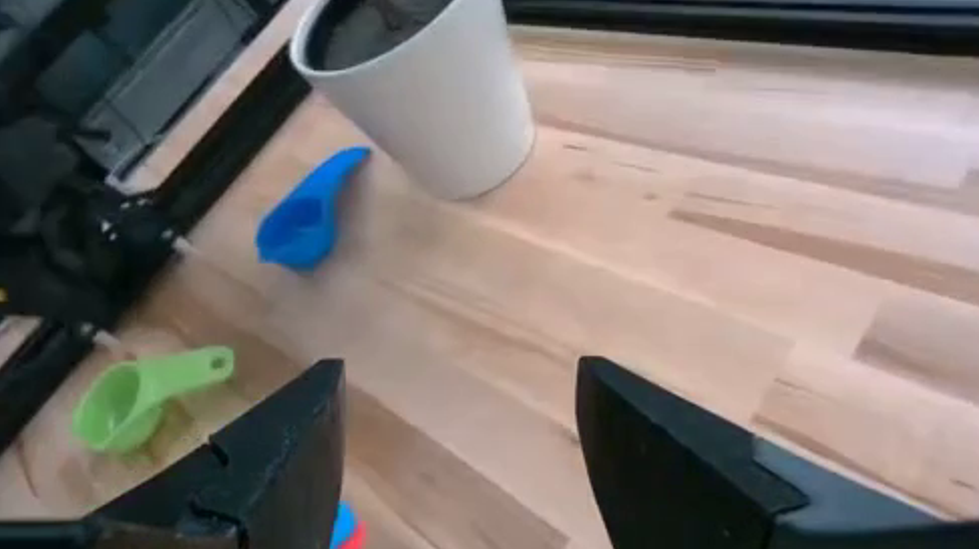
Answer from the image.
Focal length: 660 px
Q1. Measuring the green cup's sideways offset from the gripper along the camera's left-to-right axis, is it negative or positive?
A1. negative

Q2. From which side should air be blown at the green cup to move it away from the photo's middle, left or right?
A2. right

